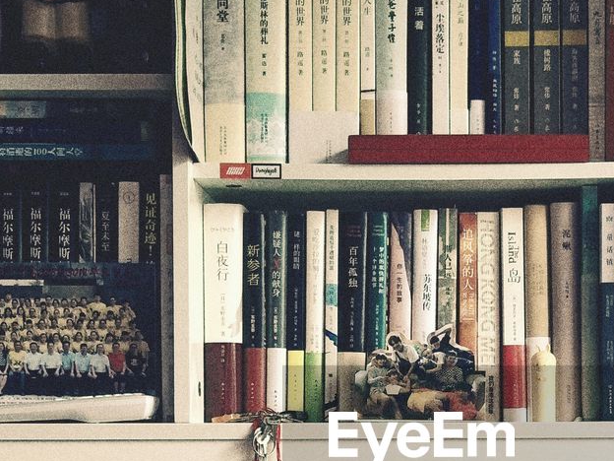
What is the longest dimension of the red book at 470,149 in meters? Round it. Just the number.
0.2

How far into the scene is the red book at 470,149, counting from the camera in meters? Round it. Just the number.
1.5

